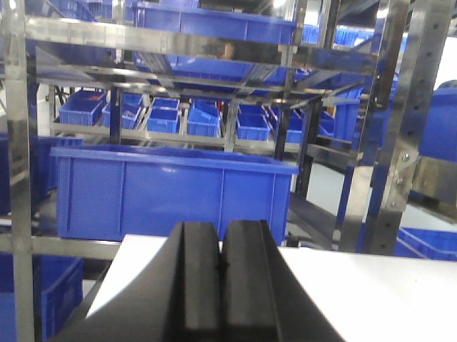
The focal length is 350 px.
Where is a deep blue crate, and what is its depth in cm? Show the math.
Location: (215, 187)
Edges: (58, 192), (288, 196)
Span in the image = √((288 − 58)² + (196 − 192)²) = 230 px
Real span ≈ 43.6 cm
Depth = focal length × real span / span in the image = 350 × 43.6 / 230 = 66.3 cm
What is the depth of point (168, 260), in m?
0.090
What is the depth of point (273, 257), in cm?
9.3
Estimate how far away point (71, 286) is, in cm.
99.2
